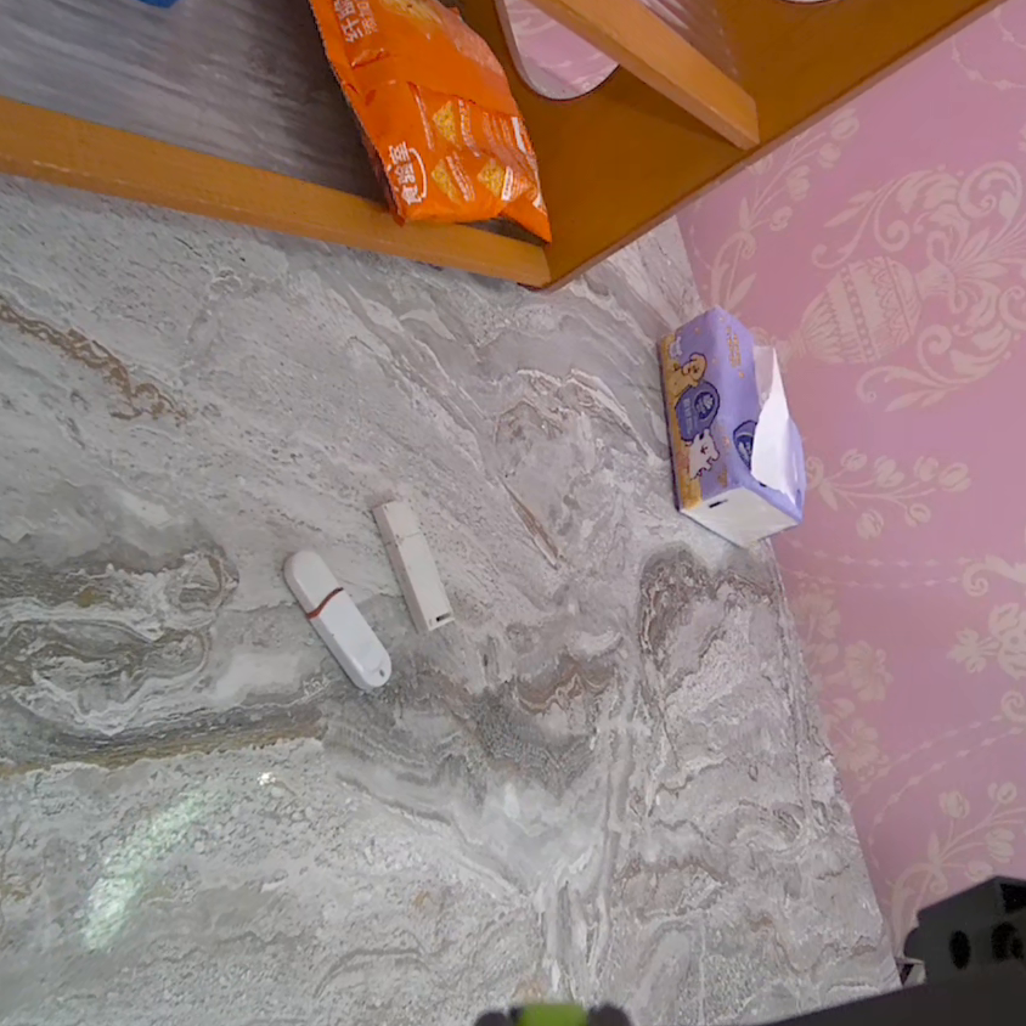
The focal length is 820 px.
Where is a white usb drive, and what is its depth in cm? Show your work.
Location: (331, 609)
Endpoints: (293, 556), (381, 684)
Size in the image = sqrt((381 - 293)**2 + (684 - 556)**2) = 155 px
True size ~ 5.8 cm
Distance from the camera = focal length * true size / size in the image = 820 * 5.8 / 155 = 30.7 cm
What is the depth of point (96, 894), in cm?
23.7
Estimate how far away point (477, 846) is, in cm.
35.4
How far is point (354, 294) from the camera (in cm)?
38.2
